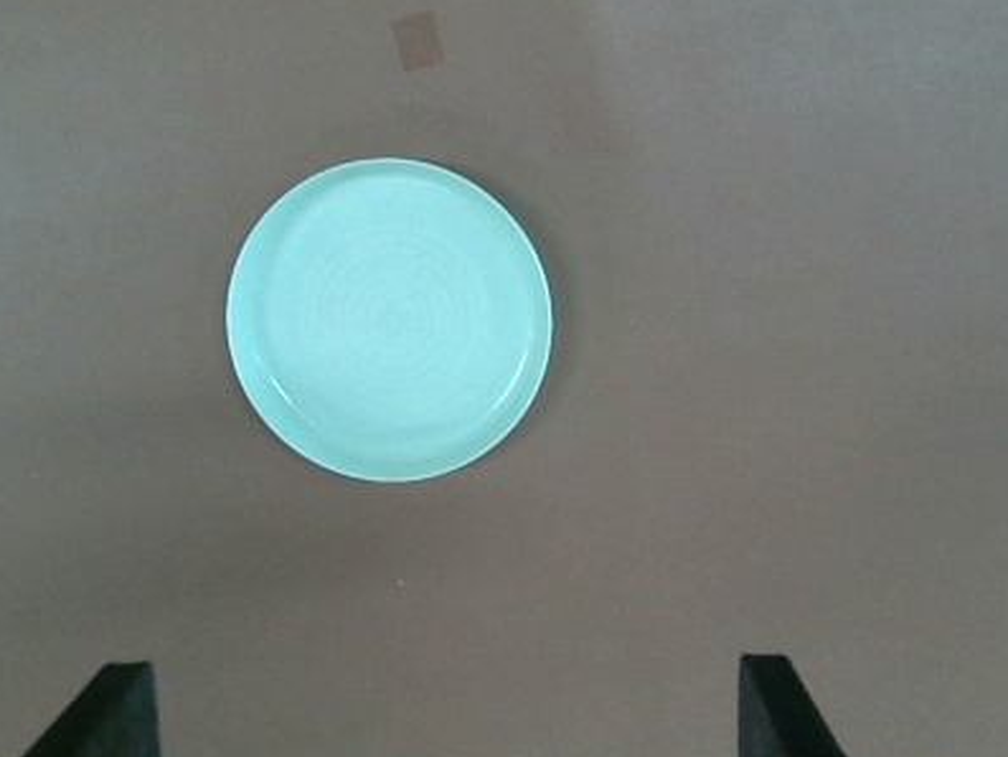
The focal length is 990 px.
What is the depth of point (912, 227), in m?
0.560
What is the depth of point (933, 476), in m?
0.577
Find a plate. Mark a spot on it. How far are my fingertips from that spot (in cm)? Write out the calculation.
Where the fingertips would meet: pixel (454, 678), depth ≈ 16.4 cm
Plate: pixel (387, 306), depth ≈ 57.0 cm
Forward = object depth - fingertip depth = 57.0 - 16.4 = 40.6 cm
Right of the fingertips ≈ -6.4 cm
Down from the fingertips ≈ -6.2 cm
Straight-line distance = √(forward² + right² + down²) = √(40.6² + (-6.4)² + (-6.2)²) = 41.6 cm
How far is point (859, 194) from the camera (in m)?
0.558
